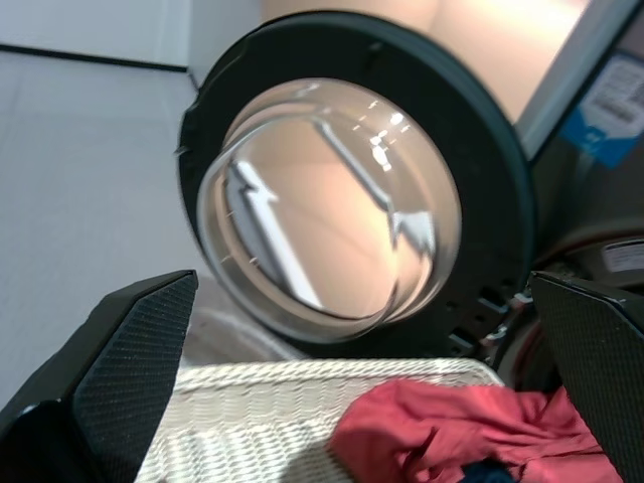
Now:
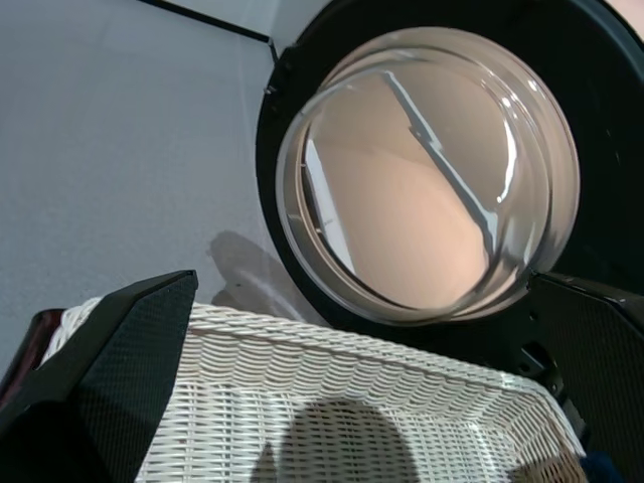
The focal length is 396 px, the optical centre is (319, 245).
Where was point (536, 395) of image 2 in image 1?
[473, 372]
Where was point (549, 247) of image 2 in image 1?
[447, 247]
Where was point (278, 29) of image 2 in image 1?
[194, 58]
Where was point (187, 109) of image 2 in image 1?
[119, 159]
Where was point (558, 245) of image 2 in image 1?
[454, 244]
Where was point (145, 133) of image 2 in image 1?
[81, 194]
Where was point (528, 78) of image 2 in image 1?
[394, 112]
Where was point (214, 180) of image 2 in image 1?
[160, 225]
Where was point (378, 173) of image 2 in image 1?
[291, 212]
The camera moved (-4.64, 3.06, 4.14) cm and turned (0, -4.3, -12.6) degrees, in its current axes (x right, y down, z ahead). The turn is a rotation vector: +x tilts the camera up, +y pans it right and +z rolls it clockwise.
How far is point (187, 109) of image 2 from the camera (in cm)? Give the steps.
Match in image 1: (119, 159)
Lens distortion: small
With the camera's turn undone = (119, 159) rotated by (0, 4.3, 12.6) degrees = (177, 125)
Parallax in y = 125 - 109 = 16 px
Pixels from centre = 125 - 245 = -120 px
Depth = (focal length × move down - pixels from centre × move ahead) / parallax = (396 × 3.06 - (-120) × 4.14) / 16 = (1211.76 - (-496.8)) / 16 = 1708.56 / 16 = 106.8 cm
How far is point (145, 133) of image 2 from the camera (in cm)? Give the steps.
Match in image 1: (81, 194)
Lens distortion: small
With the camera's turn undone = (81, 194) rotated by (0, 4.3, 12.6) degrees = (135, 150)
Parallax in y = 150 - 133 = 17 px
Pixels from centre = 150 - 245 = -95 px
Depth = (focal length × move down - pixels from centre × move ahead) / parallax = (396 × 3.06 - (-95) × 4.14) / 17 = (1211.76 - (-393.3)) / 17 = 1605.06 / 17 = 94.4 cm
